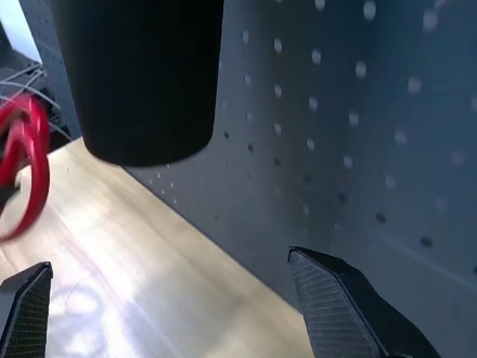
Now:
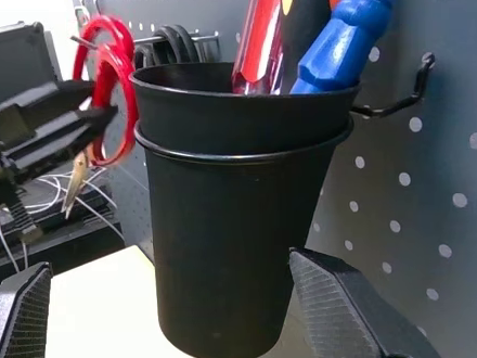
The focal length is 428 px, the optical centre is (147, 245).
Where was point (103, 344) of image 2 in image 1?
[60, 233]
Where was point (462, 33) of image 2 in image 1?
out of view
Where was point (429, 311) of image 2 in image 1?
[361, 97]
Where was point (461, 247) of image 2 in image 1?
[386, 5]
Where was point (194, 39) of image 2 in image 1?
out of view
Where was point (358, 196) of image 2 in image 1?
out of view
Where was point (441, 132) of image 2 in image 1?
out of view
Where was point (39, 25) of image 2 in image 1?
out of view
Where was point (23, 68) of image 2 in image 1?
out of view
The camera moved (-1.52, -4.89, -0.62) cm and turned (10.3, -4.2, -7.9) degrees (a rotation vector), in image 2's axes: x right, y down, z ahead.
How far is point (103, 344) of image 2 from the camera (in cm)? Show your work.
Same point in image 1: (60, 233)
Lens distortion: small
Corrected for the turn = (60, 233) rotated by (-10.3, 4.2, 7.9) degrees = (89, 300)
Shift in y = 300 - 344 = -44 px
Pixels from centre = 300 - 245 = 55 px
Depth = (focal length * move down - pixels from centre * move ahead) / shift = (428 * (-4.89) - 55 * (-0.62)) / (-44) = (-2092.92 - (-34.1)) / (-44) = -2058.82 / (-44) = 46.8 cm
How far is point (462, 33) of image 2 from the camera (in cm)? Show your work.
Same point in image 1: out of view, so can't triangulate
Depth by eye: about 14.5 cm
